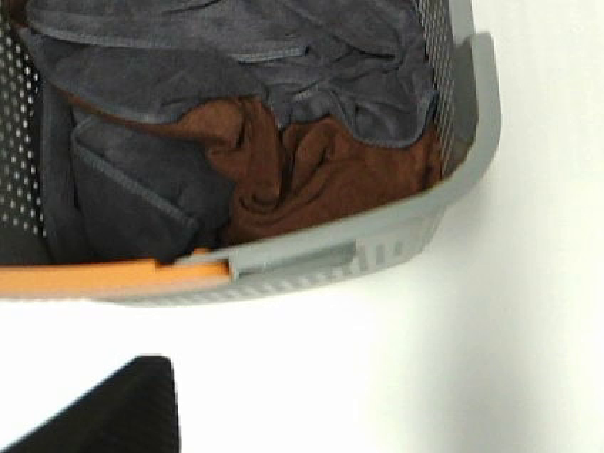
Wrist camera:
TCP approach distance the orange handle:
6 inches.
gripper lateral delta to the orange handle:
4 inches to the left.
